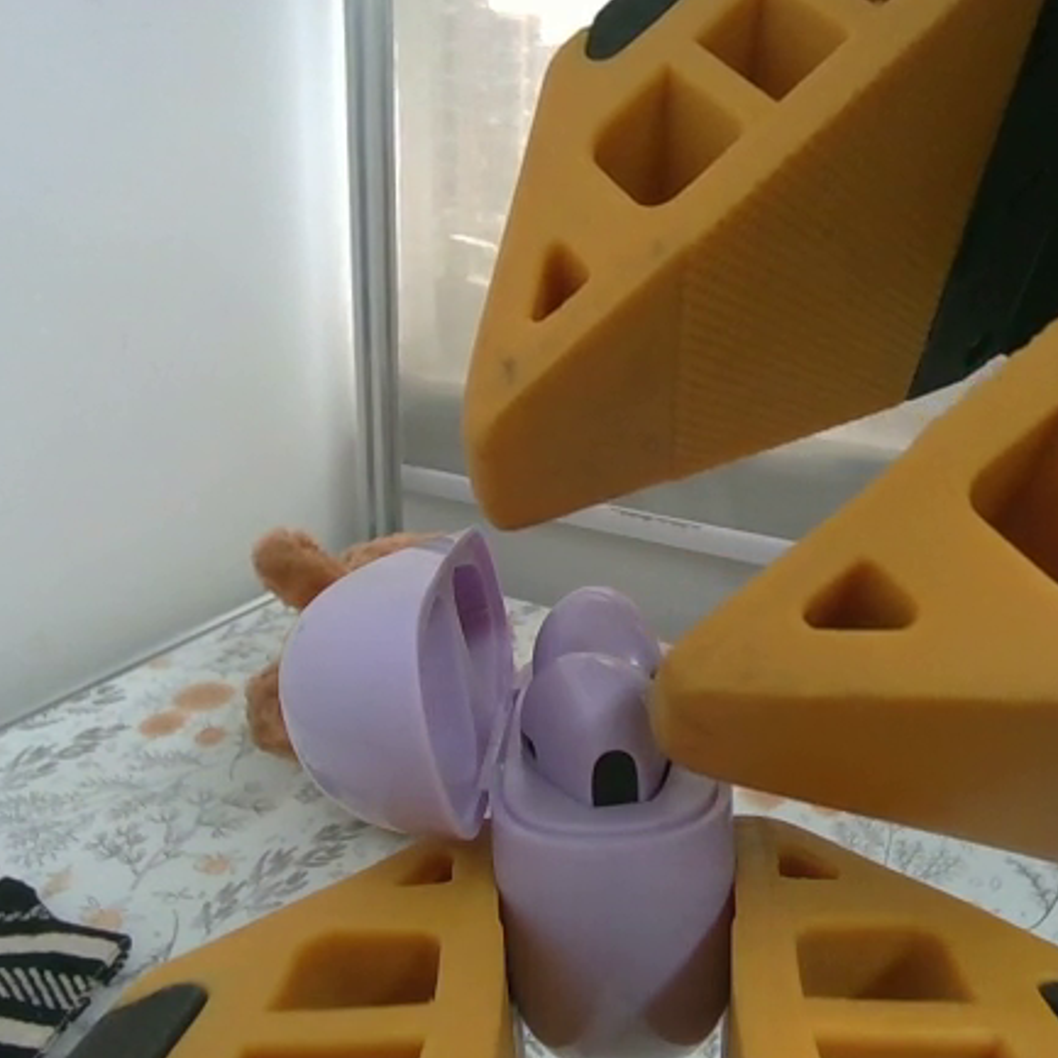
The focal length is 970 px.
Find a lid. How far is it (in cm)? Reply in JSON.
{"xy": [397, 663], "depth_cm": 7.5}
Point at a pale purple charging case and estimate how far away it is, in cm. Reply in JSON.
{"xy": [419, 726], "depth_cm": 7.3}
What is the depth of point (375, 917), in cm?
7.2
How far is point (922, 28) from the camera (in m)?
0.073
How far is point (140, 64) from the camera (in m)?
0.685
